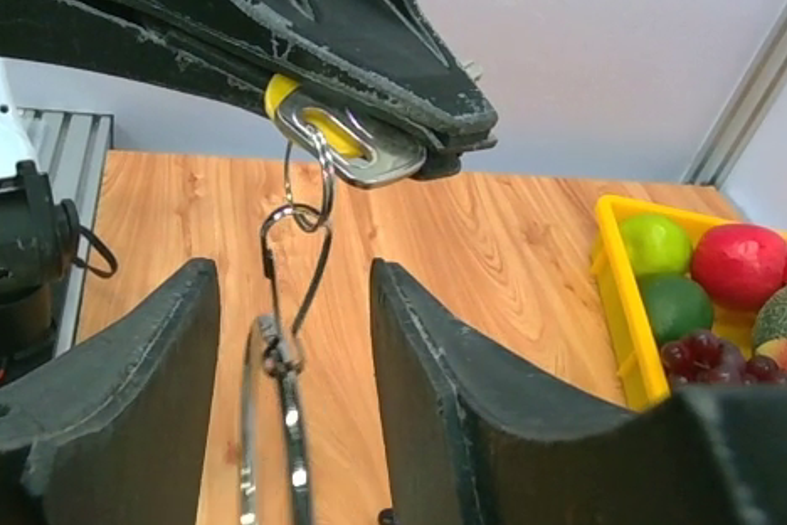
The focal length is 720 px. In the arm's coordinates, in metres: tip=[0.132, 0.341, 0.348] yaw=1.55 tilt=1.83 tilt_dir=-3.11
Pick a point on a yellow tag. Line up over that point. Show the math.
Yellow tag: at (281, 84)
Spot straight below the gripper: (273, 281)
Offset right in the picture ≈ -0.005 m
Offset up in the picture ≈ 0.004 m
Picture right, in the arm's axes = (cos(yaw), sin(yaw)) = (cos(1.55), sin(1.55)) = (0.021, 1.000)
Picture up, in the arm's axes = (-sin(yaw), cos(yaw)) = (-1.000, 0.021)
Move = offset right × picture right + offset up × picture up = -0.005 × (0.021, 1.000) + 0.004 × (-1.000, 0.021) = (-0.004, -0.005) m
Target = tip + move = (0.132, 0.341) + (-0.004, -0.005) = (0.128, 0.336) m
Distance to move = √((-0.004)² + (-0.005)²) = 0.006 m
Already lined up (within 0.02 m)? 0.006 < 0.02, so yes
